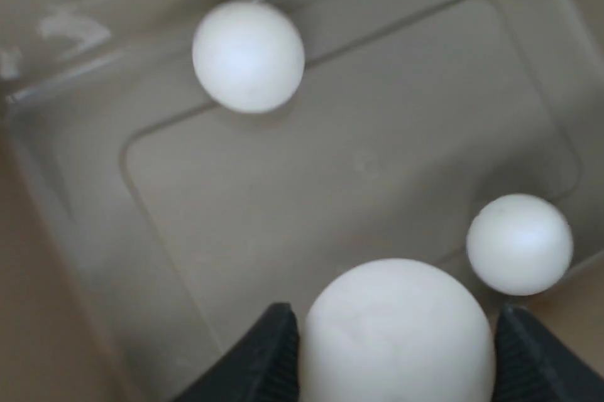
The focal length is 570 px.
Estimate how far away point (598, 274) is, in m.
0.242
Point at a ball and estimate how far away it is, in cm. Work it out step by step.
Pixel: (397, 351)
Edges: (301, 342), (492, 342)
Size in pixels = 492 - 301 = 191 px
Real size ≈ 3.6 cm
Distance = focal length * real size / size in pixels = 570 * 3.6 / 191 = 10.7 cm
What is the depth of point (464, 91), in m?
0.244
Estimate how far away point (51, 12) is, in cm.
19.2
